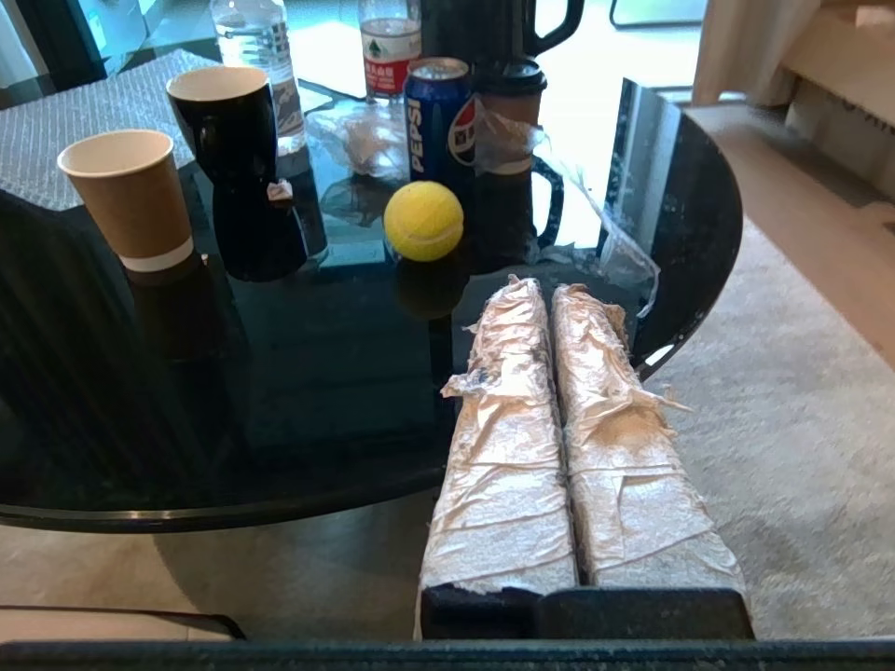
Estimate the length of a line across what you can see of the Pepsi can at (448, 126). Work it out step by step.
Physical size ≈ 6.2 cm
Edges: (407, 129), (474, 125)
Apparent size = √((474 − 407)² + (129 − 125)²) = 67 px
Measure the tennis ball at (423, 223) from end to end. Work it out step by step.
Physical size ≈ 6.5 cm
Edges: (423, 181), (423, 261)
Apparent size = 261 − 181 = 80 px
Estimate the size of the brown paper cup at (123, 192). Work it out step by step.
Physical size ≈ 11.3 cm
Edges: (111, 132), (139, 271)
Apparent size = √((139 − 111)² + (271 − 132)²) = 142 px
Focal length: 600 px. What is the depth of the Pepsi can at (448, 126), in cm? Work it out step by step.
Distance = focal length × physical size ÷ apparent size = 600 × 6.2 ÷ 67 = 55.5 cm
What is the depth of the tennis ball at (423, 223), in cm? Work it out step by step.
Distance = focal length × physical size ÷ apparent size = 600 × 6.5 ÷ 80 = 48.8 cm
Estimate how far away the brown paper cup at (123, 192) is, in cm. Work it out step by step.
Distance = focal length × physical size ÷ apparent size = 600 × 11.3 ÷ 142 = 47.7 cm
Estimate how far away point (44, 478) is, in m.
0.346
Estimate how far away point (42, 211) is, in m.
0.560
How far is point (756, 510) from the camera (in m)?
0.840
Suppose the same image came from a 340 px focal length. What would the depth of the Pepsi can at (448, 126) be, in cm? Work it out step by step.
Distance = focal length × physical size ÷ apparent size = 340 × 6.2 ÷ 67 = 31.5 cm
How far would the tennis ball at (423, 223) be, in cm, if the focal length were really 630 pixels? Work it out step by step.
Distance = focal length × physical size ÷ apparent size = 630 × 6.5 ÷ 80 = 51.2 cm
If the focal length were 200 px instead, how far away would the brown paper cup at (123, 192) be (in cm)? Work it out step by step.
Distance = focal length × physical size ÷ apparent size = 200 × 11.3 ÷ 142 = 15.9 cm
